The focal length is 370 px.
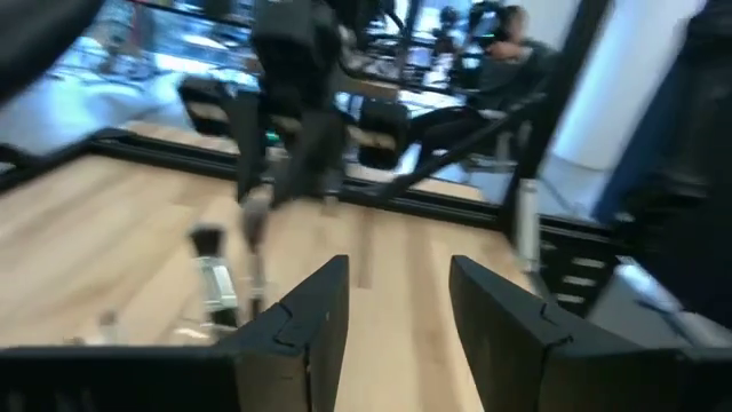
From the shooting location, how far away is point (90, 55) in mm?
3532

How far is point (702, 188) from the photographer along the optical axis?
594 millimetres

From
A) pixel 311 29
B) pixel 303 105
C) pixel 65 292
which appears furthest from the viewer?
pixel 65 292

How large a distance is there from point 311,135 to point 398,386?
0.791ft

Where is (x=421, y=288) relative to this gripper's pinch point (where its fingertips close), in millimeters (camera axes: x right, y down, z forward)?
(58, 83, 369)

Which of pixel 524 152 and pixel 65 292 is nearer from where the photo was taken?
pixel 65 292

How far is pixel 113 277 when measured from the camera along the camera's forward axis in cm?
39.5

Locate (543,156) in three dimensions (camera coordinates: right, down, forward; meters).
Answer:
(0.280, -0.085, 0.590)

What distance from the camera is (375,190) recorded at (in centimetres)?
66.1

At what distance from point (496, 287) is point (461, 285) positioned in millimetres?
14

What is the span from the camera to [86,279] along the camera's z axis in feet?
1.260

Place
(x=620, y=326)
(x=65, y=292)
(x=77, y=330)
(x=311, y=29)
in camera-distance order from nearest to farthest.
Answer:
(x=311, y=29) < (x=77, y=330) < (x=65, y=292) < (x=620, y=326)

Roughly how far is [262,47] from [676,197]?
2.258 ft

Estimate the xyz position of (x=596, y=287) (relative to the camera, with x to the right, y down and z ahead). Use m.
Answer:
(0.428, 0.147, 0.690)

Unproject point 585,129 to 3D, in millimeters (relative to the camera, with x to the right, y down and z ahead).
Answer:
(2106, -775, 3576)

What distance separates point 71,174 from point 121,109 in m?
3.190

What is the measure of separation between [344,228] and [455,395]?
296mm

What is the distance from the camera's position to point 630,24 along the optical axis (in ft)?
10.328

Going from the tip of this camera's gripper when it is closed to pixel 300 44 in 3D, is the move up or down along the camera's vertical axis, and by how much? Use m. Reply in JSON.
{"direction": "up", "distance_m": 0.132}

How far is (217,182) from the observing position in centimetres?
62.5

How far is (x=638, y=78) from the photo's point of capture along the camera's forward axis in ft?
10.523

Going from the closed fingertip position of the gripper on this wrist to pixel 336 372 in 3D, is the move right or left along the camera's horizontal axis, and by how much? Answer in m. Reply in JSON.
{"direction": "left", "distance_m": 0.018}

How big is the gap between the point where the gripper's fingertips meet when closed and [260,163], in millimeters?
185

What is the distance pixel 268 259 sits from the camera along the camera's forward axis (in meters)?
0.472

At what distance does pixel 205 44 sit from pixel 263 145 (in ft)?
13.900

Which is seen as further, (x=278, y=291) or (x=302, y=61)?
(x=278, y=291)

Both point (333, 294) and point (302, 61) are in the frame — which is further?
point (302, 61)
